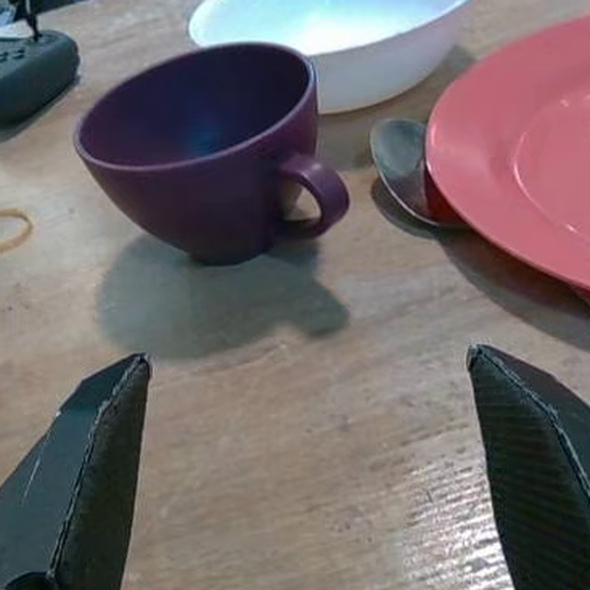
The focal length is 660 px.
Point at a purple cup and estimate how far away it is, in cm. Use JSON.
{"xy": [193, 143], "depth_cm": 30.6}
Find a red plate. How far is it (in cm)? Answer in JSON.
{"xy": [573, 142], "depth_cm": 26.8}
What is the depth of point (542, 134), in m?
0.275
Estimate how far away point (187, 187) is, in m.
0.229
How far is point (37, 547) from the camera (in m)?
0.067
